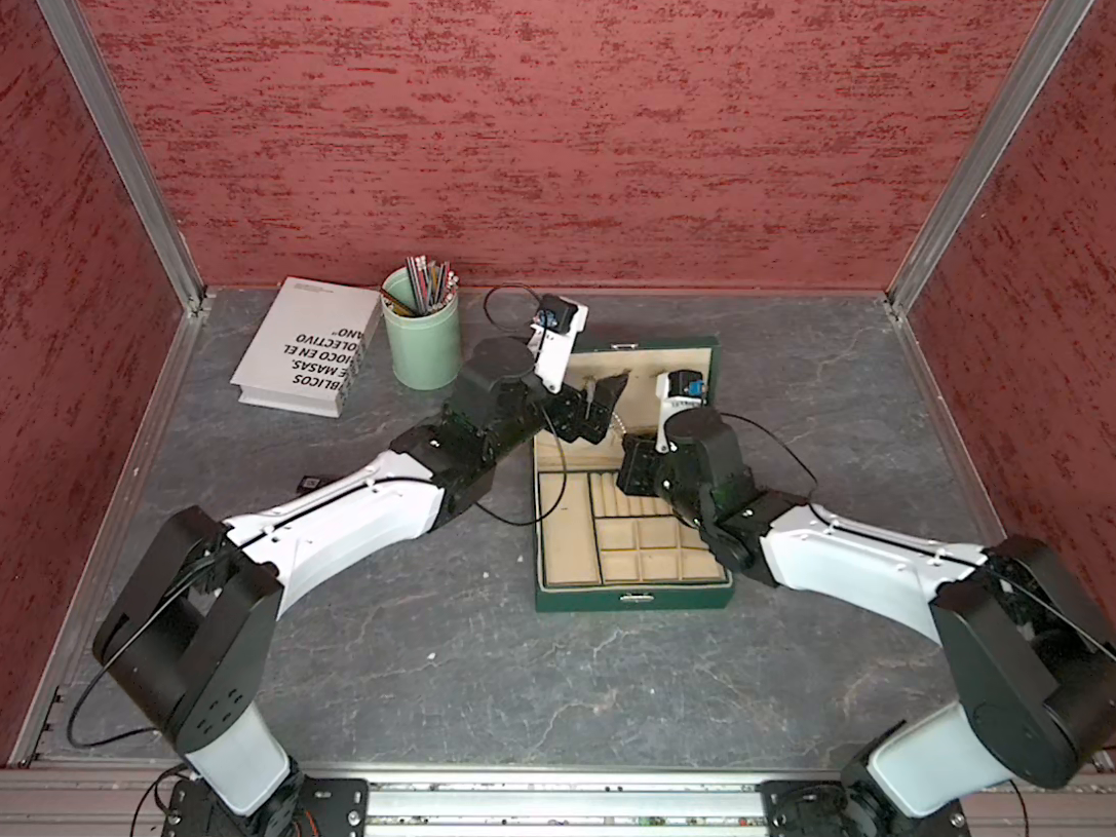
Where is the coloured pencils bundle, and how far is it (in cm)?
(431, 284), 104.2 cm
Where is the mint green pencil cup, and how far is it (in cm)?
(434, 355), 104.0 cm
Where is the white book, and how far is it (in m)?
(305, 353), 1.093 m
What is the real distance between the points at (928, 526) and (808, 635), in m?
0.240
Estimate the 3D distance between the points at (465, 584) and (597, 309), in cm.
50.9
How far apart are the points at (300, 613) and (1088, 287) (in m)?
1.013
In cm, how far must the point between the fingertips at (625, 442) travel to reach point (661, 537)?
12.3
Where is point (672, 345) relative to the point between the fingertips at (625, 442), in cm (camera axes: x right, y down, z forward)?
5.2, -11.9, -3.2
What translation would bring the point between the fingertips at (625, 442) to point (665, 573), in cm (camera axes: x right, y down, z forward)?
3.9, 14.8, -5.4
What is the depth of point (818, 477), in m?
1.018
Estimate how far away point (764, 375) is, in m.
1.136
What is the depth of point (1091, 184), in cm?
87.0
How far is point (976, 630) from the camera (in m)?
0.454
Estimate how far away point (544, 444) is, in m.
0.963
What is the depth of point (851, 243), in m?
1.195
